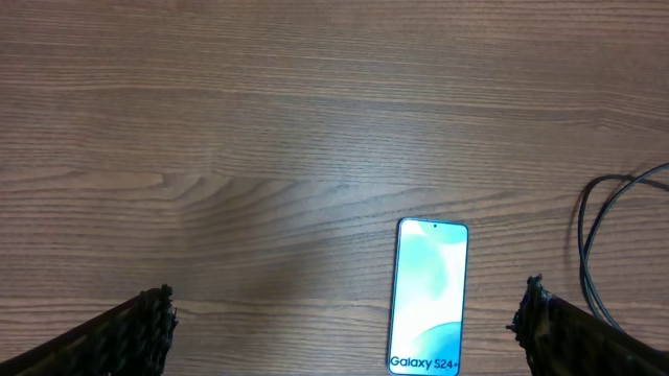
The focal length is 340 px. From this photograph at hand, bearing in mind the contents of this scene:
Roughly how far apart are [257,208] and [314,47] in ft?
0.597

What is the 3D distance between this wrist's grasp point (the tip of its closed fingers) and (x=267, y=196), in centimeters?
26.2

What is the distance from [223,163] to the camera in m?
0.345

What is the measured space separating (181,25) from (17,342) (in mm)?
341

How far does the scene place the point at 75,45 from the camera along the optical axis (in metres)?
0.339

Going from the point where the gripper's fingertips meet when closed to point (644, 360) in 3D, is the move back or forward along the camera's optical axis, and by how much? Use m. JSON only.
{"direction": "back", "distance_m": 0.036}

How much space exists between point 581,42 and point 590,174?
15.9 centimetres

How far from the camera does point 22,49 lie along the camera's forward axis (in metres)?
0.333

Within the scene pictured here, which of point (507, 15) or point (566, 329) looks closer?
point (566, 329)

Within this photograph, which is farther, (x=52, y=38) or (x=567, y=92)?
(x=567, y=92)

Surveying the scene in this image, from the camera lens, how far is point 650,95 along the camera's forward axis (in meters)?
0.402

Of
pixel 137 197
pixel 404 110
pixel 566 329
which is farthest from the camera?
pixel 404 110

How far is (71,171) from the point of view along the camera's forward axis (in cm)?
32.8

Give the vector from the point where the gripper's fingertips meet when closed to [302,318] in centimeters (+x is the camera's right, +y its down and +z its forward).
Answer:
(-3.2, 9.6, 24.5)

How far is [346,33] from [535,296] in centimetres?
34.6

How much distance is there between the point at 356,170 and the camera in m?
0.358

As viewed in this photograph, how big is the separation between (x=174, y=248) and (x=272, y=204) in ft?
0.343

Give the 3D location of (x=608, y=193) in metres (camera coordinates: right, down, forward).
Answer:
(0.314, 0.006, 0.386)

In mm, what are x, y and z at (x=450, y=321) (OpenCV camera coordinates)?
(118, 136, 347)

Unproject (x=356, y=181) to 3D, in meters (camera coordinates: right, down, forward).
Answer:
(0.023, -0.008, 0.357)

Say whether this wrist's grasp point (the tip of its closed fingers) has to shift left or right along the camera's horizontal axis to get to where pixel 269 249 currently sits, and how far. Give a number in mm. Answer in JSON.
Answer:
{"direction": "left", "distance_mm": 66}

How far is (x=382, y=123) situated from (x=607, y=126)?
0.886 ft

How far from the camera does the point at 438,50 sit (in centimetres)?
37.9

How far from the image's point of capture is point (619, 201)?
15.23 inches

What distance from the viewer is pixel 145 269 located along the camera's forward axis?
328 mm

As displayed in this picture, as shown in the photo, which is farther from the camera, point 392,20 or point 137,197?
point 392,20

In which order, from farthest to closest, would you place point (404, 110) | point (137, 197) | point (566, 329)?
point (404, 110)
point (137, 197)
point (566, 329)
